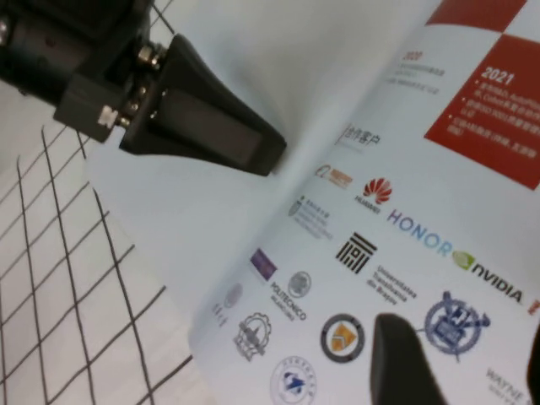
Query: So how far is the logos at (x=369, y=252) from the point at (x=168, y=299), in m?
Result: 0.135
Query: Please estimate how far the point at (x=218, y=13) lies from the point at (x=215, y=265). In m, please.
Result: 0.176
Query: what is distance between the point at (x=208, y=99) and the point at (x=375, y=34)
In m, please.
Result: 0.090
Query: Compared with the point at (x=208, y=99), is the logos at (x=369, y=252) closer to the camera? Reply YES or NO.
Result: YES.
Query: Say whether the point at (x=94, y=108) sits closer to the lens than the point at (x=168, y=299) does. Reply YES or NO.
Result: YES.
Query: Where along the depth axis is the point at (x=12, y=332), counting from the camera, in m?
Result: 0.375
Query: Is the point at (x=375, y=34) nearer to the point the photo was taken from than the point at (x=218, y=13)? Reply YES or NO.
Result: YES.
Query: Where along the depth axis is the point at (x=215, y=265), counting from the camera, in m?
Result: 0.269
